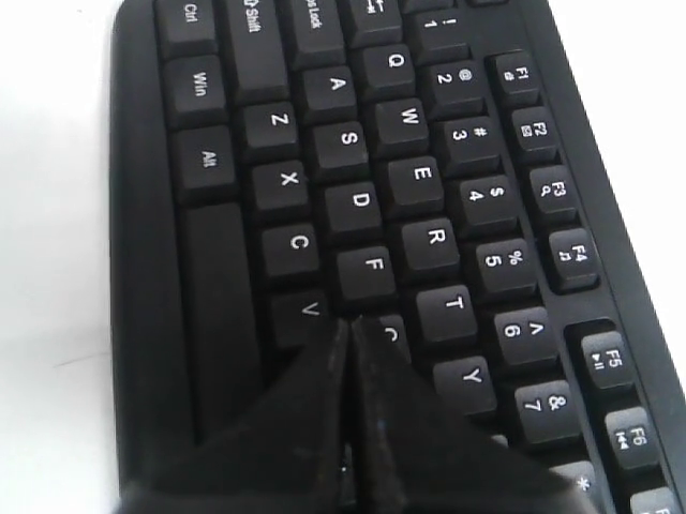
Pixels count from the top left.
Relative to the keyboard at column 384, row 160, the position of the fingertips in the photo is lower.
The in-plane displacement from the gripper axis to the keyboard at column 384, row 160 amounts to 1.1 centimeters to the right and 4.1 centimeters up.
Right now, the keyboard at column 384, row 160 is 6.7 centimeters from the gripper tips.
